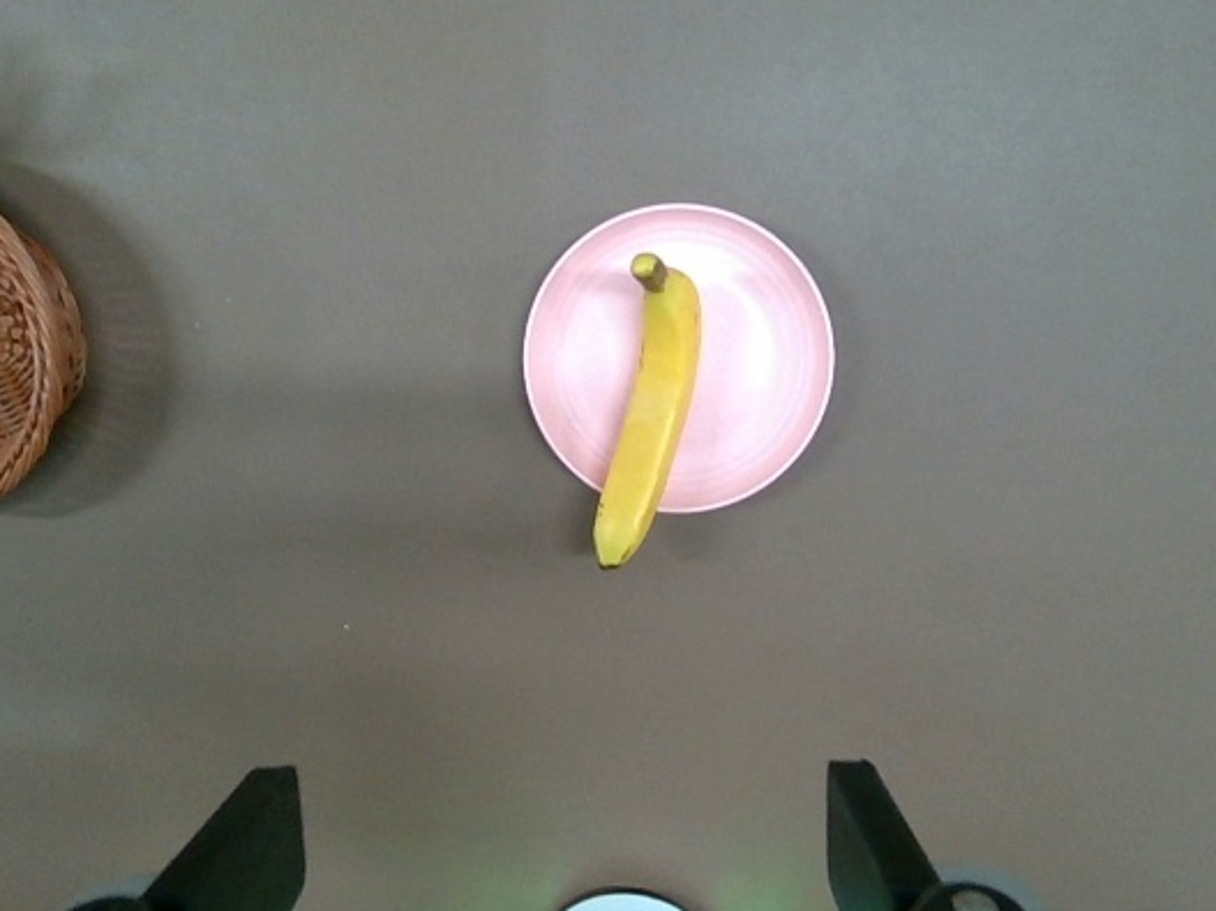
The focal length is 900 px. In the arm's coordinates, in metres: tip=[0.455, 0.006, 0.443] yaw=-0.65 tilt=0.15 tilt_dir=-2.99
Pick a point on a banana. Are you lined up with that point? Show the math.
Banana: at (661, 393)
Where the gripper would land: (667, 407)
Error right in the picture ~ -0.004 m
Error up in the picture ~ 0.008 m
Picture right, in the arm's axes = (cos(yaw), sin(yaw)) = (cos(-0.65), sin(-0.65)) = (0.796, -0.605)
Picture up, in the arm's axes = (-sin(yaw), cos(yaw)) = (0.605, 0.796)
Move = error right * picture right + error up * picture up = -0.004 * (0.796, -0.605) + 0.008 * (0.605, 0.796) = (0.002, 0.009) m
Target = tip + move = (0.455, 0.006) + (0.002, 0.009) = (0.457, 0.015) m
Distance to move = sqrt(0.002**2 + 0.009**2) = 0.009 m
Lined up (within 0.02 m)? 0.009 < 0.02, so yes
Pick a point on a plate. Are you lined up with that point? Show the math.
Plate: at (764, 377)
Where the gripper would land: (667, 407)
Error right in the picture ~ 0.063 m
Error up in the picture ~ 0.015 m
Picture right, in the arm's axes = (cos(yaw), sin(yaw)) = (cos(-0.65), sin(-0.65)) = (0.796, -0.605)
Picture up, in the arm's axes = (-sin(yaw), cos(yaw)) = (0.605, 0.796)
Move = error right * picture right + error up * picture up = 0.063 * (0.796, -0.605) + 0.015 * (0.605, 0.796) = (0.059, -0.026) m
Target = tip + move = (0.455, 0.006) + (0.059, -0.026) = (0.514, -0.020) m
Distance to move = sqrt(0.059**2 + (-0.026)**2) = 0.064 m
Lined up (within 0.02 m)? 0.064 >= 0.02, so no
